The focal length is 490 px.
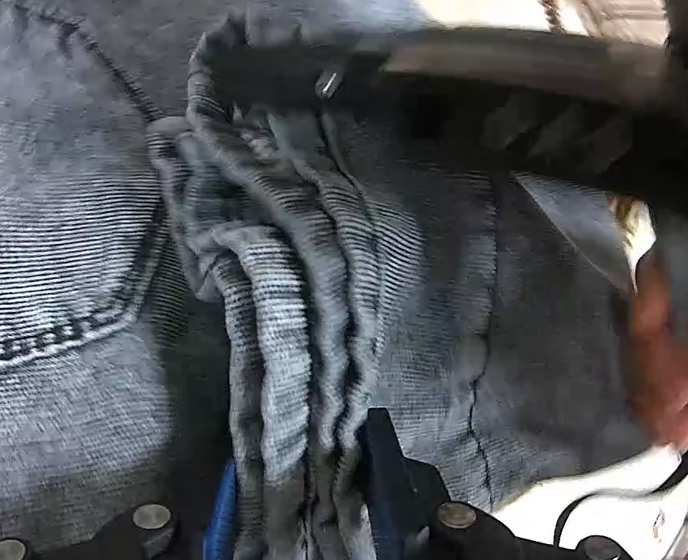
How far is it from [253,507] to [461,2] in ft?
1.153

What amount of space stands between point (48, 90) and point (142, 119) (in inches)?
1.23

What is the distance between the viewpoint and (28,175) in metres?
0.109

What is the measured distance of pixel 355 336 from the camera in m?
0.117

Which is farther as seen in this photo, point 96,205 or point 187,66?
point 187,66

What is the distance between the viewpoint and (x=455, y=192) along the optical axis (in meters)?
0.149

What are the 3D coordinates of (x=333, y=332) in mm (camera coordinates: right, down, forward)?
(-2, 12, 112)

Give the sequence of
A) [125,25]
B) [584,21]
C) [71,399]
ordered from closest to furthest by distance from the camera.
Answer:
[71,399] → [125,25] → [584,21]

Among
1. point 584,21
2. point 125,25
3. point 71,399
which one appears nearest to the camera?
point 71,399

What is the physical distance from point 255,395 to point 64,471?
5.4cm

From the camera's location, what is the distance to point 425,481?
92 mm

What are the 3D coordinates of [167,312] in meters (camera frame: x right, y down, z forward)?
(-0.048, 0.009, 0.127)

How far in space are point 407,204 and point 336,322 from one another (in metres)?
0.044

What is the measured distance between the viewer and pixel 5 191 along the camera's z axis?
103mm

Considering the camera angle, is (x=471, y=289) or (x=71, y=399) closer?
(x=71, y=399)

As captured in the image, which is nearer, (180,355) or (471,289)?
(180,355)

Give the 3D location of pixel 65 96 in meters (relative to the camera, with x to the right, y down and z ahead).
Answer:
(-0.080, -0.055, 0.119)

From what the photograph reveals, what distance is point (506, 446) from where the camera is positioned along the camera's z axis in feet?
0.570

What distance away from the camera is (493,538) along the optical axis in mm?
71

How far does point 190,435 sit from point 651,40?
59.2 cm

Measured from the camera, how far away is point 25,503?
0.092 metres

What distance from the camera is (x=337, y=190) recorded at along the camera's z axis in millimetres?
117

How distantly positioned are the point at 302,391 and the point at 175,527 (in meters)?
0.046
